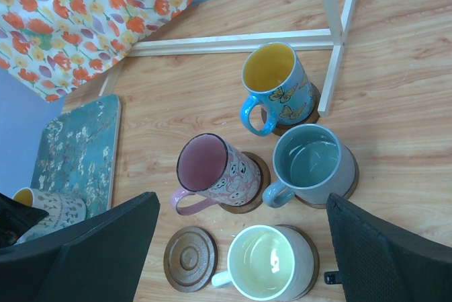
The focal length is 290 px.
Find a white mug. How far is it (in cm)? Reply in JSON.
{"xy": [268, 273], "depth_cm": 43.7}
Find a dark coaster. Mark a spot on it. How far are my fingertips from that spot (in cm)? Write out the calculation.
Where the fingertips would meet: at (239, 197), depth ≈ 14.9 cm
Dark coaster: at (191, 253), depth ≈ 50.6 cm
Ahead = object depth − fingertip depth = 50.6 − 14.9 = 35.7 cm
Right of the fingertips ≈ -9.9 cm
Down from the fingertips ≈ 14.5 cm
Distance = √(ahead² + right² + down²) = √(35.7² + (-9.9)² + 14.5²) = 39.8 cm
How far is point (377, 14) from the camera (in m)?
0.501
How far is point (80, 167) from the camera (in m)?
0.720
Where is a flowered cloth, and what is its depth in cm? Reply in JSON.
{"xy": [56, 40], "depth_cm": 63.6}
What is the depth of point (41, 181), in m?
0.776
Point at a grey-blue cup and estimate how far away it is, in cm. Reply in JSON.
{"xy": [313, 159], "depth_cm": 45.2}
